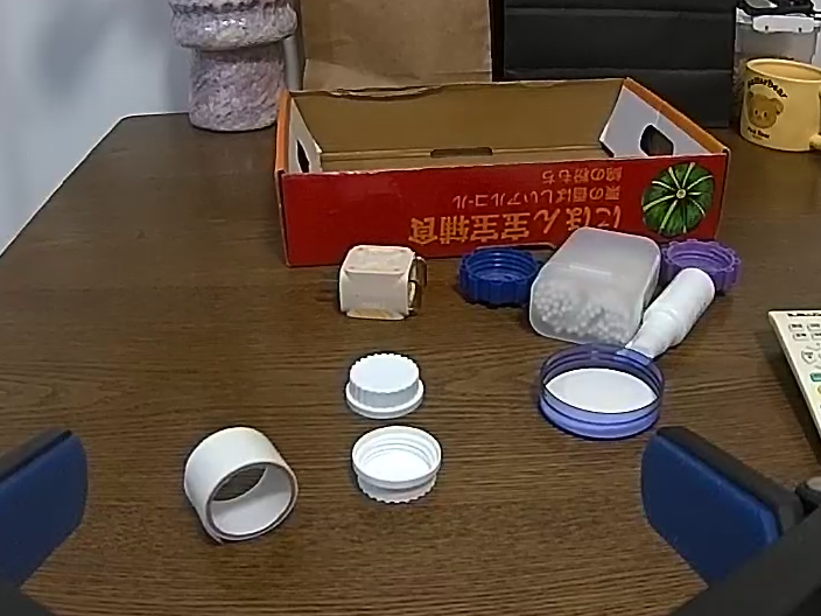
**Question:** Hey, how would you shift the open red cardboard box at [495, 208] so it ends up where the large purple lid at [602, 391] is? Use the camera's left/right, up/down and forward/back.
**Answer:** Right 3.8 centimeters / down 10.1 centimeters / back 15.2 centimeters.

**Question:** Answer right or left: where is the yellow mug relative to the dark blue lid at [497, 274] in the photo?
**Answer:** Right.

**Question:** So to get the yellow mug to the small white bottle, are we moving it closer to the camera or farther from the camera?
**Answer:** Closer.

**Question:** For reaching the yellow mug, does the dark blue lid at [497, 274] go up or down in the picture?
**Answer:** Up.

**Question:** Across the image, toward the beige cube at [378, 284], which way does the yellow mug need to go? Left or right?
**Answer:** Left.

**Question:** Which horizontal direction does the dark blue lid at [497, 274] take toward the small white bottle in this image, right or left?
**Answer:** Right.

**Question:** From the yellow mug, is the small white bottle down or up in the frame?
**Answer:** Down.

